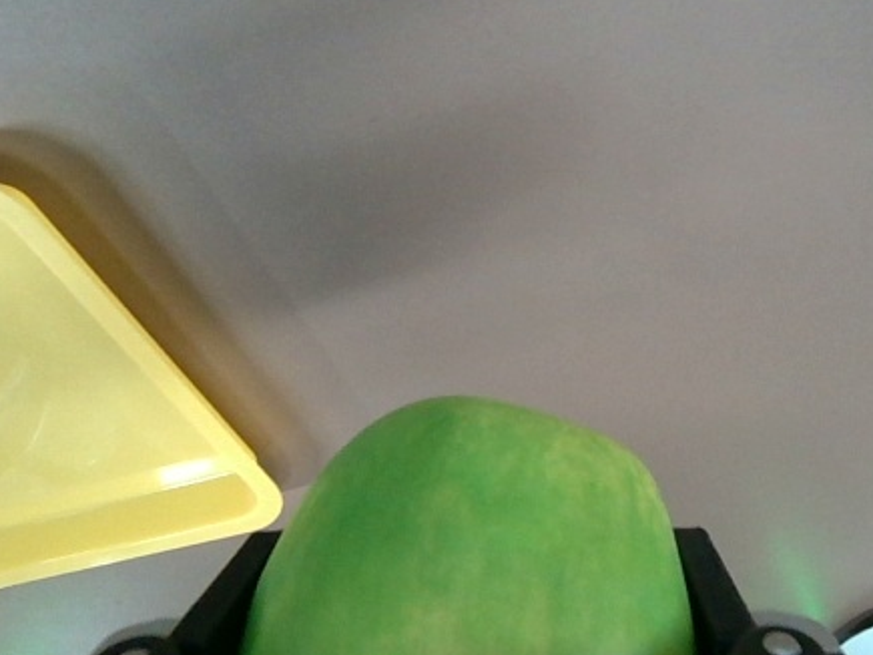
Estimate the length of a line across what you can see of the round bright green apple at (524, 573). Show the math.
True size ≈ 6.5 cm
Opposite edges: (263, 573), (681, 573)
Size in the image = 681 − 263 = 418 px
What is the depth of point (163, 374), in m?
0.38
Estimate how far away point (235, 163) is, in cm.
34.5
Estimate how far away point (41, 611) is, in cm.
58.3
